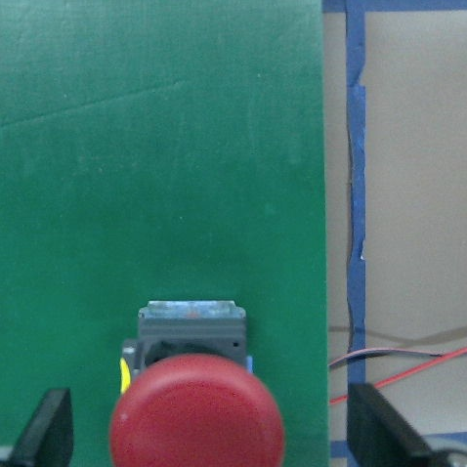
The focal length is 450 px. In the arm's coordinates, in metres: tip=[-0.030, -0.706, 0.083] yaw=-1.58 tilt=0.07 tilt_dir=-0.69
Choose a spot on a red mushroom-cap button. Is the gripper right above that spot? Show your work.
Red mushroom-cap button: at (195, 413)
Where the gripper would land: (206, 397)
Offset right in the picture ≈ -0.006 m
Offset up in the picture ≈ 0.007 m (as if seen from straight overhead; perspective puts the point's pixel below the landing spot)
Picture right, in the arm's axes = (cos(yaw), sin(yaw)) = (cos(-1.58), sin(-1.58)) = (-0.009, -1.000)
Picture up, in the arm's axes = (-sin(yaw), cos(yaw)) = (1.000, -0.009)
Move = offset right · picture right + offset up · picture up = -0.006 · (-0.009, -1.000) + 0.007 · (1.000, -0.009) = (0.007, 0.006) m
New position = tip + move = (-0.030, -0.706) + (0.007, 0.006) = (-0.023, -0.700) m
Length of the move = √(0.007² + 0.006²) = 0.009 m
Lined up (within 0.02 m)? 0.009 < 0.02, so yes
